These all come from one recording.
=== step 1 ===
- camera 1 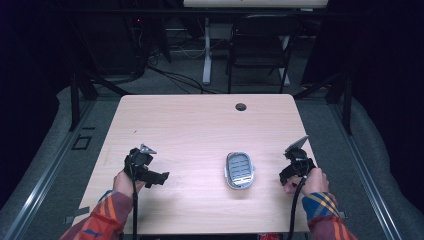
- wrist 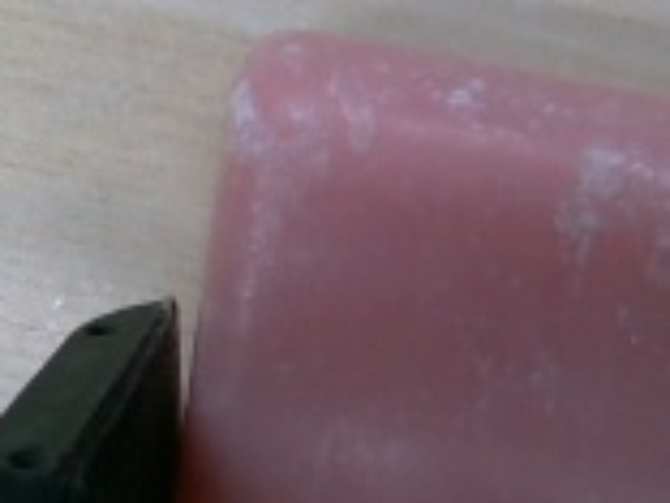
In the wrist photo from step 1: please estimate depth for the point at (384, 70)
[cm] 7.3cm, roughly.
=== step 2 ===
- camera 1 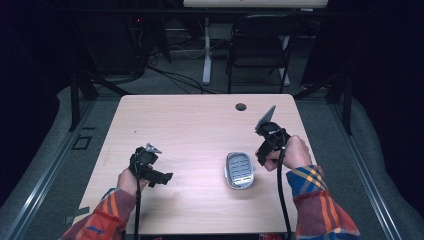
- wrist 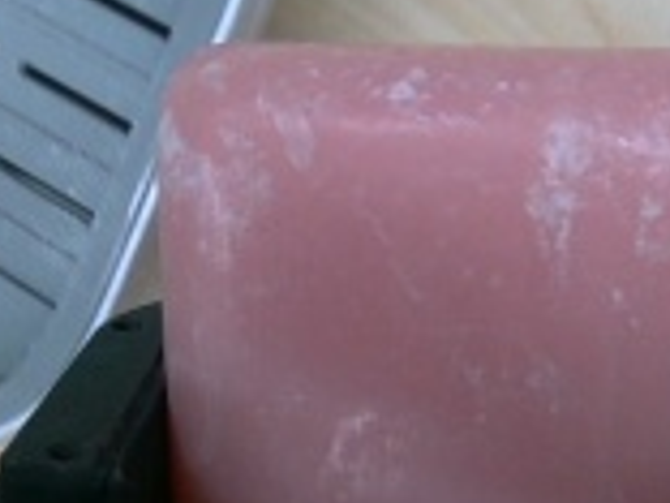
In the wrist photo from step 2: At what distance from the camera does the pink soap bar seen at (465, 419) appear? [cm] Estimated at 7.5cm.
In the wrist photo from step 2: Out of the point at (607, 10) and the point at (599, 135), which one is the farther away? The point at (607, 10), it's more distant.
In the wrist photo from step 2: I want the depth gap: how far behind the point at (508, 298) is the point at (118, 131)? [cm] About 8.3cm further away.
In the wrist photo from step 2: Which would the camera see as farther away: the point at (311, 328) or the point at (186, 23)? the point at (186, 23)
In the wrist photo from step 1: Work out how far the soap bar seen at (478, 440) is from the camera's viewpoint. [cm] 7.5cm from the camera.
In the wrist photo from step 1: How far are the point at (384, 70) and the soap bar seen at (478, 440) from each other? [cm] That's roughly 3.0cm.
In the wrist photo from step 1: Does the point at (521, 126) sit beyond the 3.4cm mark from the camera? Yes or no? Yes.
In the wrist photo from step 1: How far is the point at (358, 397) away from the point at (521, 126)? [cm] roughly 2.5cm
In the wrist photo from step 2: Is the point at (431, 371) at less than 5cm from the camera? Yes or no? No.
